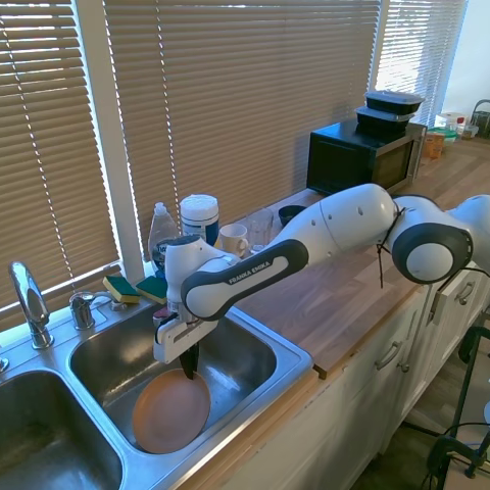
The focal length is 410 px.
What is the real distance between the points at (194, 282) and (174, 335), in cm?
17.0
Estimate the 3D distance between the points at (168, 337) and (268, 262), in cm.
28.7
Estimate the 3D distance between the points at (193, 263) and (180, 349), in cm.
20.0
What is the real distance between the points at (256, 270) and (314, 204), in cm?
16.3
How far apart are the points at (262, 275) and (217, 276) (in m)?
0.084
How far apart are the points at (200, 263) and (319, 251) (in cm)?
25.6
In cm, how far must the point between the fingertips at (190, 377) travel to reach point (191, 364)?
4.6
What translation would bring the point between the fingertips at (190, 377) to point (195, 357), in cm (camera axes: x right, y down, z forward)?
1.4, -5.1, -1.6
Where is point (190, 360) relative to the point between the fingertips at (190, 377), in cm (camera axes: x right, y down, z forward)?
0.3, -4.9, -3.3
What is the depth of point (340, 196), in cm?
73.8
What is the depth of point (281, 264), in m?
0.735
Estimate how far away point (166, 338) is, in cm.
86.0
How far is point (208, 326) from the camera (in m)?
0.990
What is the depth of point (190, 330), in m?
0.931
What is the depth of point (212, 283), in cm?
75.9
